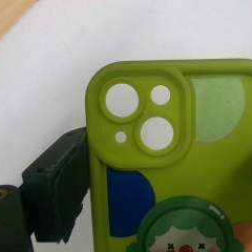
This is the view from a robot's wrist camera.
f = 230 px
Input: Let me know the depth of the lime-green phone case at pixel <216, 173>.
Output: about 3.0 inches
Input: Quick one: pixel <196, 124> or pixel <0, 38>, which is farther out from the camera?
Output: pixel <0, 38>
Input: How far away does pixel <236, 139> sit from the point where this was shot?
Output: about 2.9 inches
